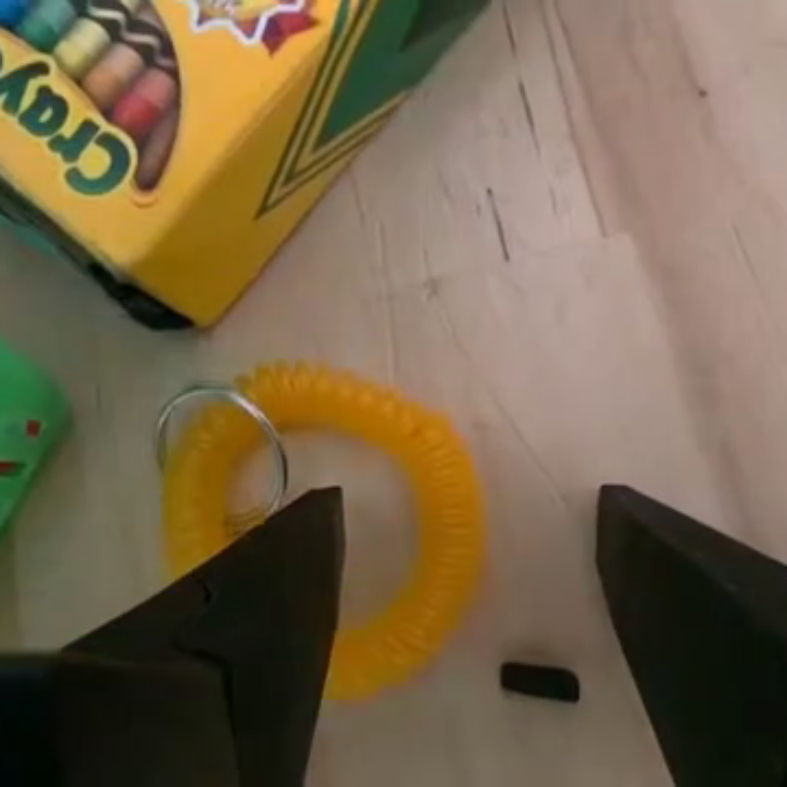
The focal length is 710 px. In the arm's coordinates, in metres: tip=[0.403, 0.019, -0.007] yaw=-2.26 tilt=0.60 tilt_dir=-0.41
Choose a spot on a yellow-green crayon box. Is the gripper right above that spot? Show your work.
Yellow-green crayon box: pixel (154, 123)
Going straight down, the gripper lands at: (475, 523)
Error right in the picture ≈ -0.040 m
Error up in the picture ≈ 0.054 m
Picture right, in the arm's axes = (cos(yaw), sin(yaw)) = (cos(-2.26), sin(-2.26)) = (-0.636, -0.772)
Picture up, in the arm's axes = (-sin(yaw), cos(yaw)) = (0.772, -0.636)
Move = error right × picture right + error up × picture up = -0.040 × (-0.636, -0.772) + 0.054 × (0.772, -0.636) = (0.067, -0.003) m
New position = tip + move = (0.403, 0.019) + (0.067, -0.003) = (0.470, 0.016) m
Length of the move = √(0.067² + (-0.003)²) = 0.067 m
Lined up (within 0.02 m)? 0.067 ≥ 0.02, so no
